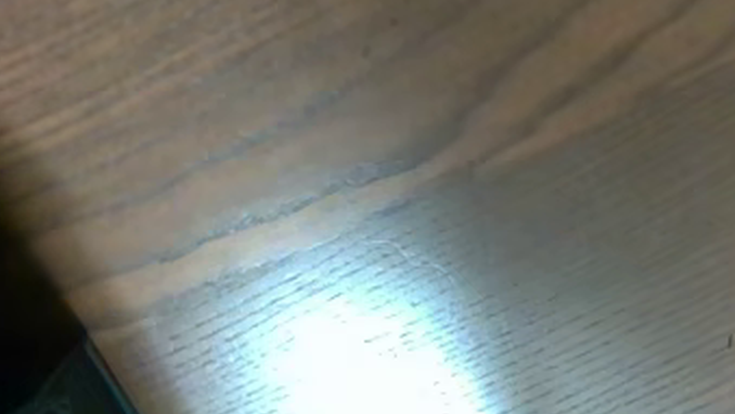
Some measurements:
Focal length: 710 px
Need depth of the point at 248,395 from the camera. (in inches)
Answer: approx. 11.7 inches
The point at 85,269 closer than 20 inches to the lens? True or false?
Answer: true
What depth does the camera see the point at 577,317 at? (in inches)
Answer: approx. 11.3 inches
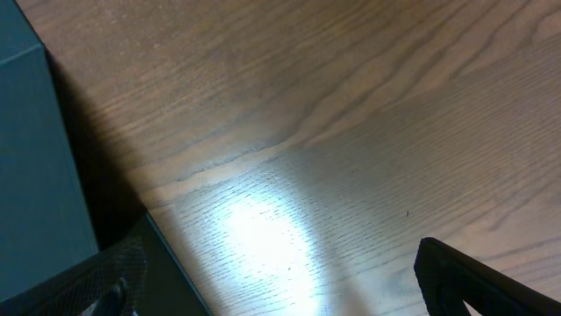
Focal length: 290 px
Need depth of the point at 513,131 from the camera. (in inches)
Answer: approx. 10.9 inches
The point at 46,238 closer than 20 inches to the lens? True or false?
Answer: true
What depth does the camera see the point at 447,232 at? (in inches)
Answer: approx. 12.2 inches
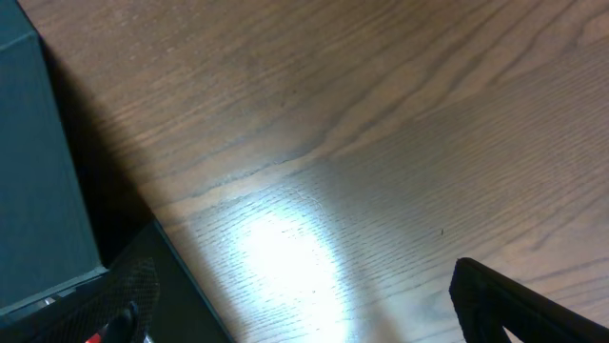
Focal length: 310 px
Need depth of the point at 147,129 from the camera. (in inches)
Answer: approx. 10.0 inches
The point at 491,97 closer than 4.3 inches to the lens? True or false?
Answer: false
What depth does the camera see the point at 260,73 at? (in inches)
Answer: approx. 9.6 inches
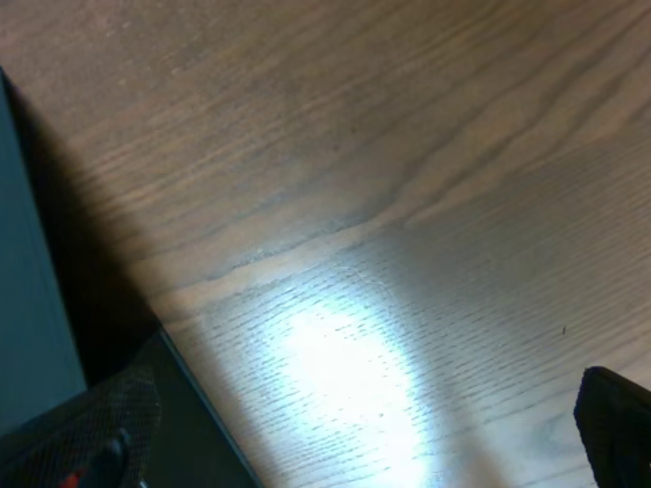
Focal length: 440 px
Need depth of the point at 516,248 from the camera. (in inches)
Answer: approx. 10.6 inches
The point at 57,138 closer than 7 inches to the lens? True or false?
Answer: false
What depth does the camera see the point at 358,48 at? (in inches)
Answer: approx. 9.3 inches
